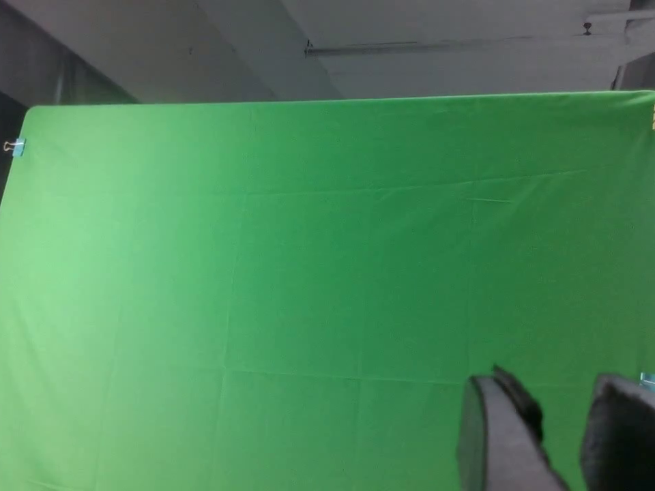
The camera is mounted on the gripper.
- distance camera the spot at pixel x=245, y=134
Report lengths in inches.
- Approx. 34.7 in.
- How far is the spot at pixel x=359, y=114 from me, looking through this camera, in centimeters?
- Approx. 83.9 cm.
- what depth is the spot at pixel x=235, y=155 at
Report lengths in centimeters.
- Approx. 87.7 cm.
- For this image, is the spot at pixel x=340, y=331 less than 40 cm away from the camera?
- No.
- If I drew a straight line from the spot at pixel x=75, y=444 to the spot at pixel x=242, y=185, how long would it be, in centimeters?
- Approx. 42.7 cm.
